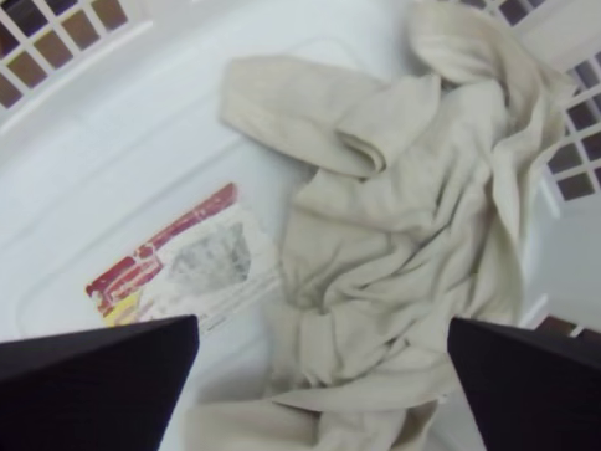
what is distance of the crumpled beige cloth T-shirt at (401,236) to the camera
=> 250 millimeters
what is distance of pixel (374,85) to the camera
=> 268 millimeters
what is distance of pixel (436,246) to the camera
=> 237 millimeters
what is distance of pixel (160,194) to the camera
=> 264 millimeters
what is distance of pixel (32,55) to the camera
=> 205 millimeters
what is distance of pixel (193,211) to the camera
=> 266 millimeters
